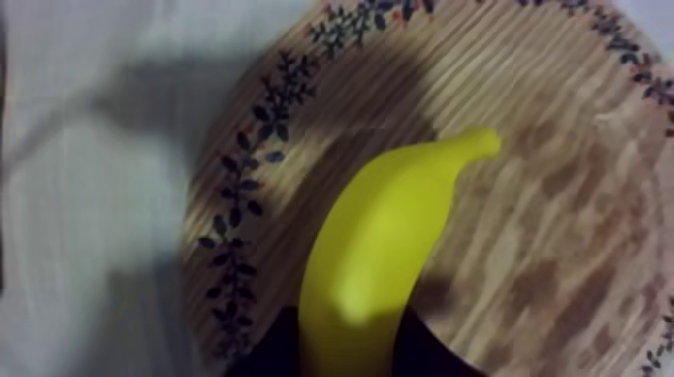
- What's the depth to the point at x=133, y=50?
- 18.6 cm
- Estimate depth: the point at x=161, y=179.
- 19.3 cm
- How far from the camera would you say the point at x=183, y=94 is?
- 18.9 cm
